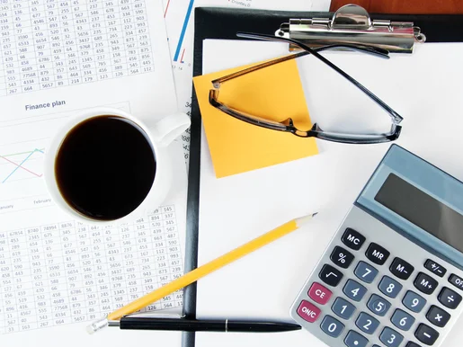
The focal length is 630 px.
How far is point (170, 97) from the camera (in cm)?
46.1
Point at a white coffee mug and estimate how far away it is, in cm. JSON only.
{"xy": [156, 144], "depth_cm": 40.3}
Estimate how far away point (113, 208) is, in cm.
42.4
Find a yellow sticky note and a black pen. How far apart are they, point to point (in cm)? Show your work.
Yellow sticky note: pixel (259, 102), depth ~ 45.8 cm
Black pen: pixel (200, 325), depth ~ 44.6 cm
Difference in the image plane ~ 16.4 cm
Depth difference = 45.8 - 44.6 = 1.2 cm
Distance = sqrt(difference in the image plane**2 + depth difference**2) = sqrt(16.4**2 + 1.2**2) = 16.4 cm
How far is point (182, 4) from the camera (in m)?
0.462
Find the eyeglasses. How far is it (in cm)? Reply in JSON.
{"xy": [316, 128], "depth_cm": 44.8}
